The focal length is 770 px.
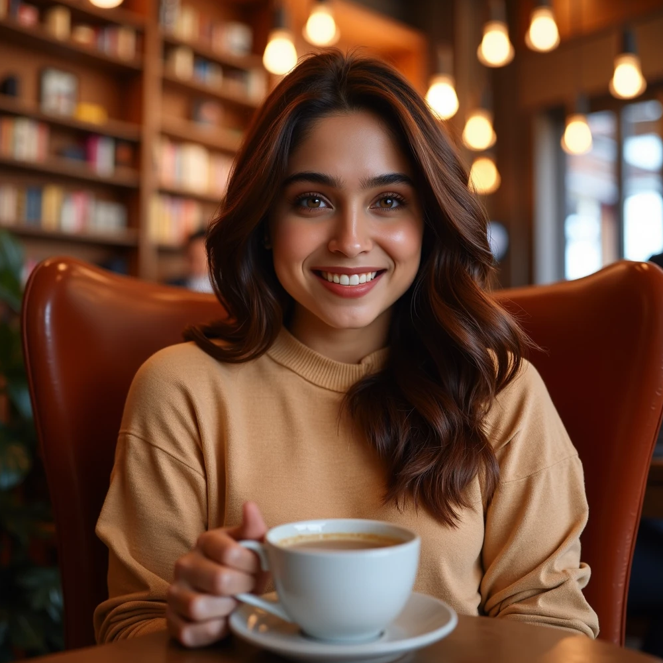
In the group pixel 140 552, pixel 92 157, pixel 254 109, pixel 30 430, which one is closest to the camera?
pixel 140 552

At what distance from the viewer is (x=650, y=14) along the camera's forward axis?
5144 mm

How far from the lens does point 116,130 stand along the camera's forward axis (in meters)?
4.70

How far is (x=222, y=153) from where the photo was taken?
218 inches

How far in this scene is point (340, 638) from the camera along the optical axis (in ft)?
1.96

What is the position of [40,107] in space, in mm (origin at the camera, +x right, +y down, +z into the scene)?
(-1697, -1304, 4513)

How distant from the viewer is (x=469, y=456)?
1107 mm

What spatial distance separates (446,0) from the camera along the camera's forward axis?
6.36 meters

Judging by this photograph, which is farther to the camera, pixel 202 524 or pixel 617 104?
pixel 617 104

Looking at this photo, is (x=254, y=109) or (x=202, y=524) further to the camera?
(x=254, y=109)

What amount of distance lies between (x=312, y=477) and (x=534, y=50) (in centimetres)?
547

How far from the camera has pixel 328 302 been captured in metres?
1.19

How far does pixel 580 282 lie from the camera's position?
132 centimetres

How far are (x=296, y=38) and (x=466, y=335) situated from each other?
4.77 meters

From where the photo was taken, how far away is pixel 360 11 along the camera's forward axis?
19.0 feet

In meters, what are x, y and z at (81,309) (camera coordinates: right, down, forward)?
(-0.42, -0.04, 1.30)

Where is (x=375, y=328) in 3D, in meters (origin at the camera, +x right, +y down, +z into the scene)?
(0.08, 0.00, 1.33)

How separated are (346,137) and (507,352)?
16.4 inches

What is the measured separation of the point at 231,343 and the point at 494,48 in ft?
8.01

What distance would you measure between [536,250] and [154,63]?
3070 mm

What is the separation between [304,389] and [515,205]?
16.9 feet

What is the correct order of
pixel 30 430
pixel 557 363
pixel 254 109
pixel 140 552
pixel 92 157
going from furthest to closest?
pixel 254 109
pixel 92 157
pixel 30 430
pixel 557 363
pixel 140 552
